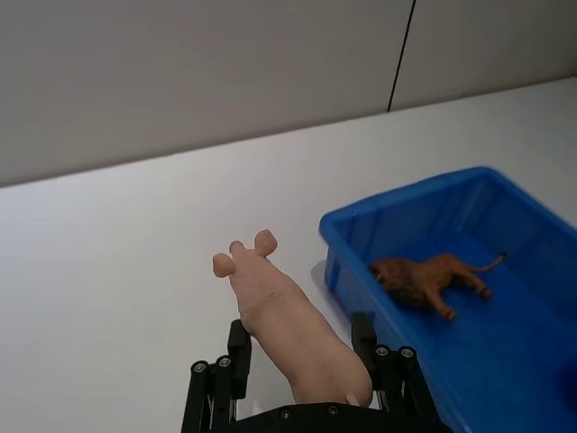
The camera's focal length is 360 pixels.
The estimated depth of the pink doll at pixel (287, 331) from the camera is 6 in.
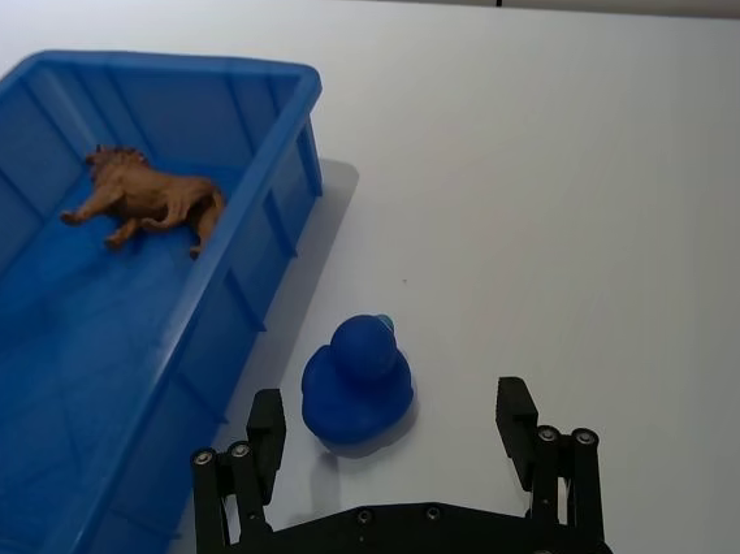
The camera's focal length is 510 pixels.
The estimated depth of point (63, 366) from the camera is 10 in.
